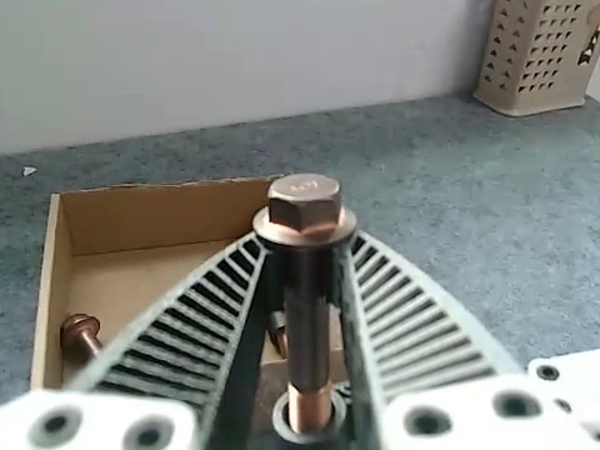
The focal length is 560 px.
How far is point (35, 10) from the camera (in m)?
0.426
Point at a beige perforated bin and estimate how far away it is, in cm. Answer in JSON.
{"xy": [551, 25], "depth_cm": 62.4}
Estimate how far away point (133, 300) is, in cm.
34.2
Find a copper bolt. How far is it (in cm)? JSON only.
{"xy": [79, 328], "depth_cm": 29.8}
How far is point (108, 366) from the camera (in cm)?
8.6
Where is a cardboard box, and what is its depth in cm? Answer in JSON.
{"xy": [120, 244], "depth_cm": 37.4}
